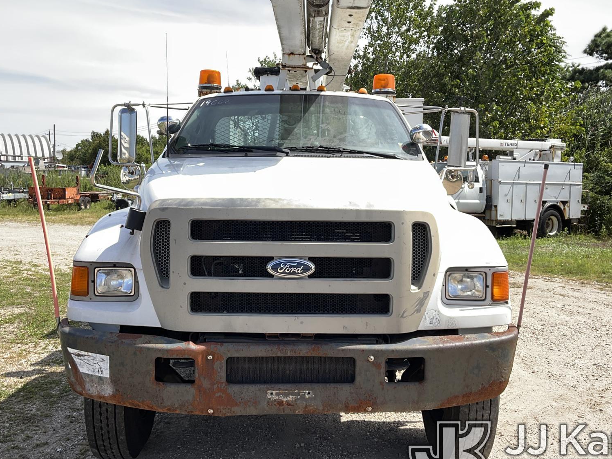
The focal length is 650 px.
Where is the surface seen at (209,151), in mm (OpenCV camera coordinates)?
(-664, -538, 4424)

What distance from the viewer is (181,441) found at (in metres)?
4.24

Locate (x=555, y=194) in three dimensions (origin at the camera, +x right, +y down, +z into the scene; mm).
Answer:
(7388, -1042, 19235)

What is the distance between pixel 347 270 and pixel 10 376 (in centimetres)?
367

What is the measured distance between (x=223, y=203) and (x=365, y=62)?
28.1 metres

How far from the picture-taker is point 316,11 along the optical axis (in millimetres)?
5024

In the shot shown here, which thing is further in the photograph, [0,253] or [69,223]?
[69,223]

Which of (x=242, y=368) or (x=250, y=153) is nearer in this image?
(x=242, y=368)

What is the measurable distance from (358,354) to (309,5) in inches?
114

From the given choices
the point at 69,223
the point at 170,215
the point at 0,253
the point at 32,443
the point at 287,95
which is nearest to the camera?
the point at 170,215

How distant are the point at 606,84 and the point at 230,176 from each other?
142 feet

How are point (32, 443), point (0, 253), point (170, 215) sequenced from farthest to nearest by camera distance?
point (0, 253), point (32, 443), point (170, 215)

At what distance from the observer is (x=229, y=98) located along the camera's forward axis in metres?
5.06

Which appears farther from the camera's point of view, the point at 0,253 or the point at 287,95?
the point at 0,253

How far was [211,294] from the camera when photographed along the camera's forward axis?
130 inches

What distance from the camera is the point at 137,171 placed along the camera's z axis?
4.63 metres

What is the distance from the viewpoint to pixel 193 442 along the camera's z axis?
4.22 metres

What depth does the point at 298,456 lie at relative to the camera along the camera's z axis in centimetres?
401

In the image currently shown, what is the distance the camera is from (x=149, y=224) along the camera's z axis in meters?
3.23

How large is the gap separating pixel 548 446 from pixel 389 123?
2.48 metres

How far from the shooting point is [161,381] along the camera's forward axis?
3253 millimetres

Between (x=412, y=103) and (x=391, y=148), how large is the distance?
715cm

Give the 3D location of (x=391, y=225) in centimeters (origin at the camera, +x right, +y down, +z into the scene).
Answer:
(42, -2, 323)
